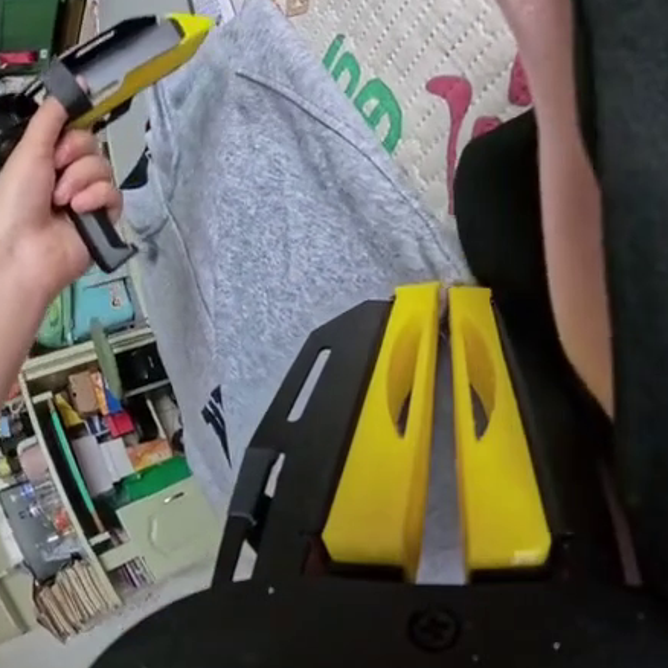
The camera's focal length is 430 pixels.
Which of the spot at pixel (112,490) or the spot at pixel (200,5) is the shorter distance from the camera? Looks like the spot at pixel (200,5).
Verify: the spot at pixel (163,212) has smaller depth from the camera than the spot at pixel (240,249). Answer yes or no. No
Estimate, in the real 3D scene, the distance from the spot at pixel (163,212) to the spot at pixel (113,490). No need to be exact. Approximately 2089 millimetres.
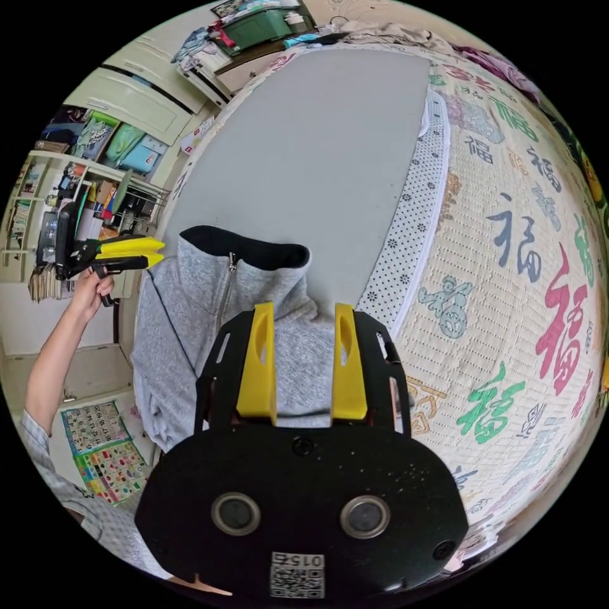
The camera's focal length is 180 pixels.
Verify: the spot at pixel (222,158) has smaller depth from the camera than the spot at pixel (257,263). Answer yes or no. No
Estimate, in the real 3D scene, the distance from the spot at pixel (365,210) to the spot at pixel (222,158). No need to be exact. Approximately 286 millimetres.
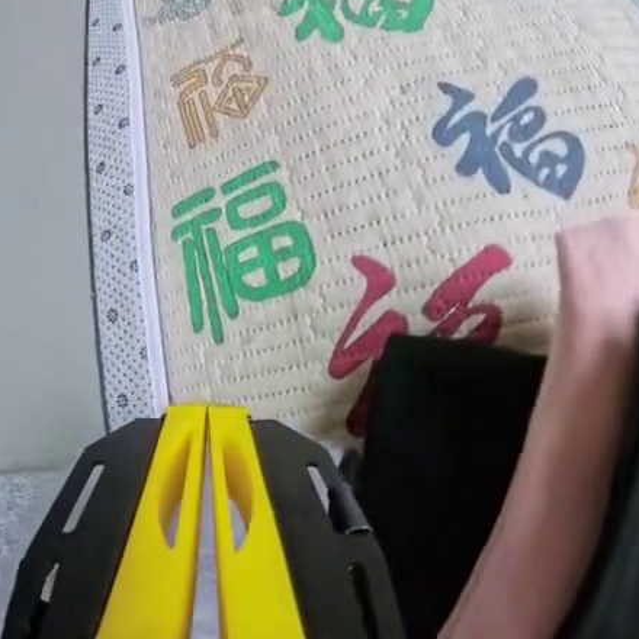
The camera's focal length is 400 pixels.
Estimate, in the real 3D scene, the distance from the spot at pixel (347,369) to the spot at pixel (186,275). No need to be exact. Approximately 109 millimetres.
